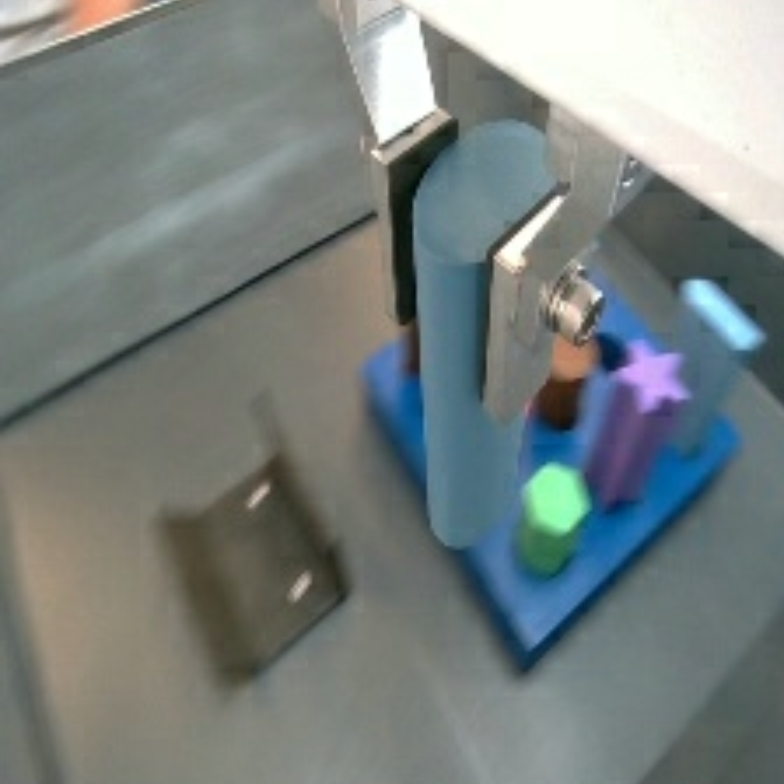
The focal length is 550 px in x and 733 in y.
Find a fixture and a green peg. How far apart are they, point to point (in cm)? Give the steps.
Fixture: pixel (257, 558), depth ~ 44.3 cm
Green peg: pixel (554, 519), depth ~ 35.5 cm
Difference across the image ~ 22.5 cm
Depth difference = 44.3 - 35.5 = 8.8 cm
Distance = sqrt(difference across the image**2 + depth difference**2) = sqrt(22.5**2 + 8.8**2) = 24.2 cm
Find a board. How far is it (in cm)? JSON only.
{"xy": [561, 586], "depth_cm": 39.2}
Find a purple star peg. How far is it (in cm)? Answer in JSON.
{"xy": [642, 393], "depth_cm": 33.7}
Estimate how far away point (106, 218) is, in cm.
51.7
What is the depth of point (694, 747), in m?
0.38
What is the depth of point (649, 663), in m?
0.42
